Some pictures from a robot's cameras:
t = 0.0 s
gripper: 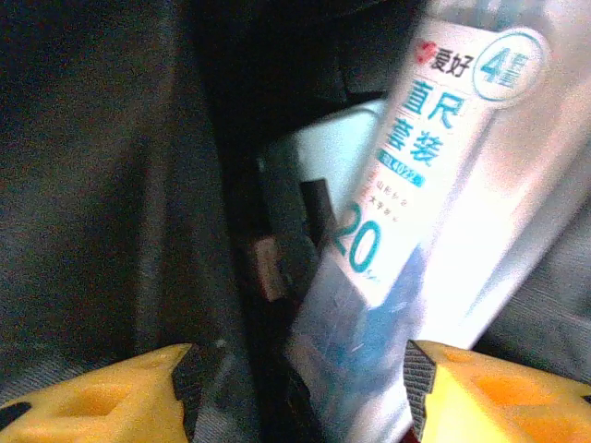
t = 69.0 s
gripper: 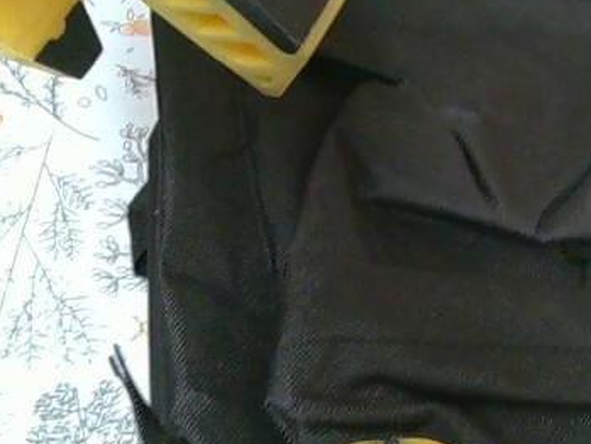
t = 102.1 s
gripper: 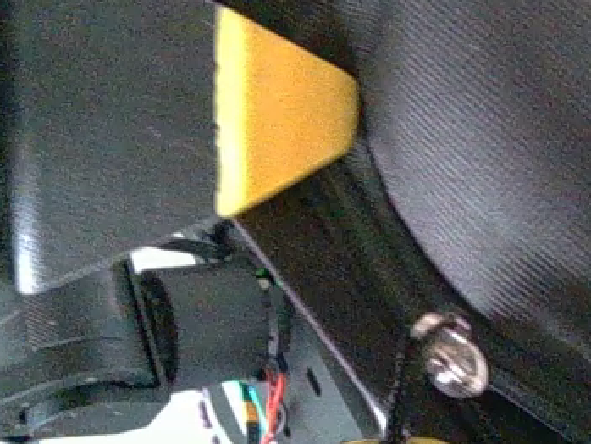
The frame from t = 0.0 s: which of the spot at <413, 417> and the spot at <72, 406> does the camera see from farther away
the spot at <413, 417>
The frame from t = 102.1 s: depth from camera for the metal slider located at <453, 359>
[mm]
109 millimeters
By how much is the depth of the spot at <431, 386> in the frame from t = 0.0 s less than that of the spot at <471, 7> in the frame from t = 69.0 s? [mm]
216 millimeters
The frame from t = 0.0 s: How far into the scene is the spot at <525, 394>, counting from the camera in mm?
68 millimeters
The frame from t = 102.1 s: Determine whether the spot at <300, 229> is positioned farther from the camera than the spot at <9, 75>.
yes
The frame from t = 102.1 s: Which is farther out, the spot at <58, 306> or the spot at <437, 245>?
the spot at <58, 306>
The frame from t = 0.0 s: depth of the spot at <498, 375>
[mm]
71 millimeters
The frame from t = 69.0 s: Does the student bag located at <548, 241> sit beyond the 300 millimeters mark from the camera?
no
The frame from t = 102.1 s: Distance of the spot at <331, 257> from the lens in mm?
129 millimeters
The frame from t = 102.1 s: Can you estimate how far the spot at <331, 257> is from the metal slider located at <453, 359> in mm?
32 millimeters
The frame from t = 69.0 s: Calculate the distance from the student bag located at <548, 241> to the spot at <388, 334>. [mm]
84 millimeters
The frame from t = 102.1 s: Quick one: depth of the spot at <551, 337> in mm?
109 millimeters
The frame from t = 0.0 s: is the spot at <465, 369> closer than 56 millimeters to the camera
no
